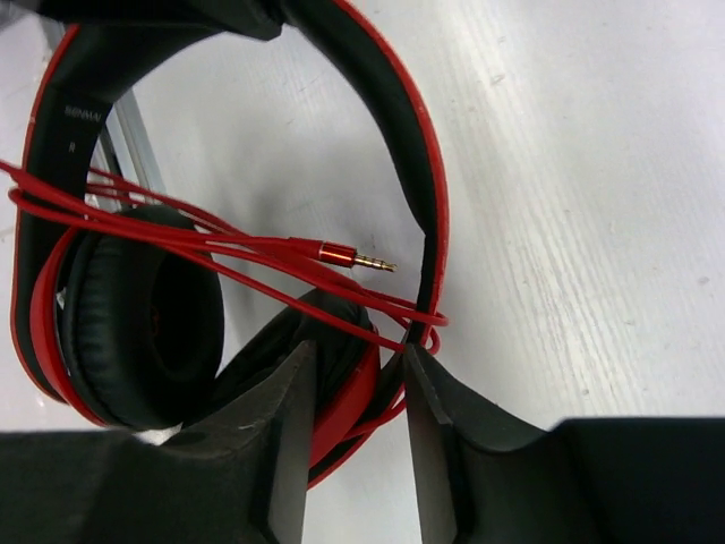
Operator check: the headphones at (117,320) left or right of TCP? Left
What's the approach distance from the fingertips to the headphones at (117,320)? 1.1 cm
